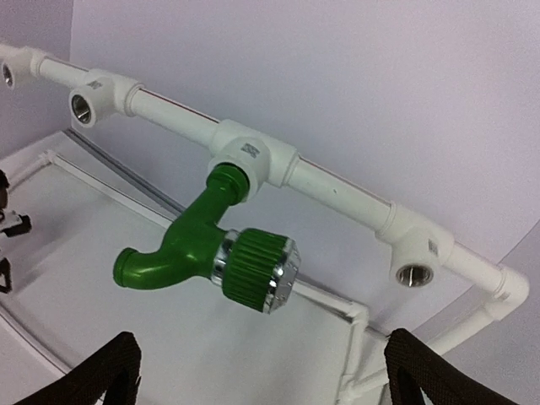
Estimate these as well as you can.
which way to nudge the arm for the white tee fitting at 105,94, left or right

Confirmed: left.

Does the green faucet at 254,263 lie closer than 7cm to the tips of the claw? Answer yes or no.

yes

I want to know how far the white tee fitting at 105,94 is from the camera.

It's roughly 21cm from the lens.

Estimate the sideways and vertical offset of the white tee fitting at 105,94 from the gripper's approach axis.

It's 14cm left and 8cm up.

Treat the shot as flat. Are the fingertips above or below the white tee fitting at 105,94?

In the shot, the fingertips are below the white tee fitting at 105,94.

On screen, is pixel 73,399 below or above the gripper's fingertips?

Pixel 73,399 appears below the gripper's fingertips in the image.

